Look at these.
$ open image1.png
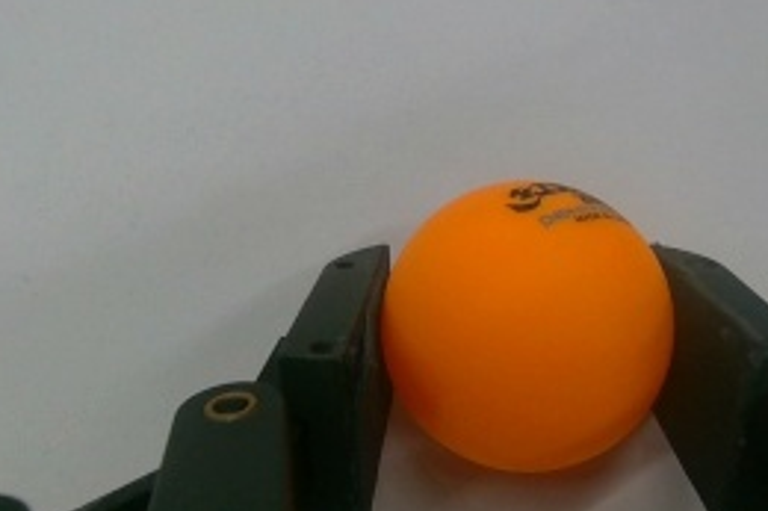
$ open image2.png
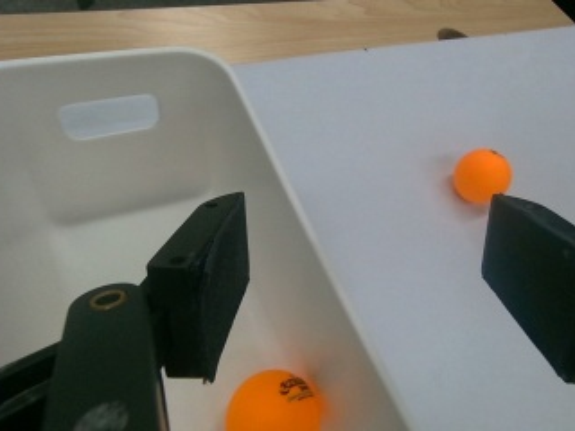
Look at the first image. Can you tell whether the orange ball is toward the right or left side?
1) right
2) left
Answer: 1
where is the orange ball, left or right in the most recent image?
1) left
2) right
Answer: 2
